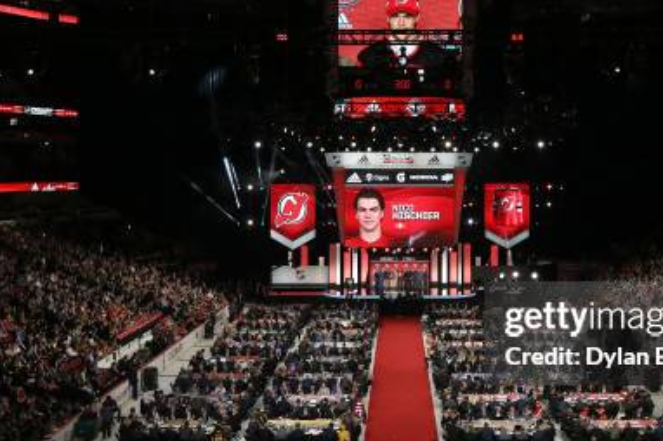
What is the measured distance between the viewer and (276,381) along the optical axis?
852 inches

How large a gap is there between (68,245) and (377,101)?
16.1m

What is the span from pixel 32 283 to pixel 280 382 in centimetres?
1033

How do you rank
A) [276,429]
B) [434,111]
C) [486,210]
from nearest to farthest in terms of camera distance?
1. [276,429]
2. [434,111]
3. [486,210]

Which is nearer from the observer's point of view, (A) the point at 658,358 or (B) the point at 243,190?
(A) the point at 658,358

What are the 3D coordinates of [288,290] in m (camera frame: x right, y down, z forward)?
(-1.80, 3.00, 41.70)

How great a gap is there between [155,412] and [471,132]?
23.0 meters

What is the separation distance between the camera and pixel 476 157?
43.4m

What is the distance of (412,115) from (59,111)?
18.7 metres

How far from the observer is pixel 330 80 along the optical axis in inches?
996

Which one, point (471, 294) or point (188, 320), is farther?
point (471, 294)

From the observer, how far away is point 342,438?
58.7ft

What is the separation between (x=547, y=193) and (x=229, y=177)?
14145 millimetres

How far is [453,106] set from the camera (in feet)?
93.0

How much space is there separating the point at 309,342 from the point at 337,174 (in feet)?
33.4

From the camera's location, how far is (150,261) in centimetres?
3945

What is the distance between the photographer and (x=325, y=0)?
23271 millimetres

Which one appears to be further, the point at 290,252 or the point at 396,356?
the point at 290,252

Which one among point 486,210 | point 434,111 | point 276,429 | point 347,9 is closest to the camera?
point 276,429

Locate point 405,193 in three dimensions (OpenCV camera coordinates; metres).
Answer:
(2.79, -1.02, 36.55)

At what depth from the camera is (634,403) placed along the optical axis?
18610 mm

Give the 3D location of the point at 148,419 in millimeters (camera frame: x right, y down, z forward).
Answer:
(-3523, 3835, 18997)

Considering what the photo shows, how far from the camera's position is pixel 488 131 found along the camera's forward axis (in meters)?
38.8
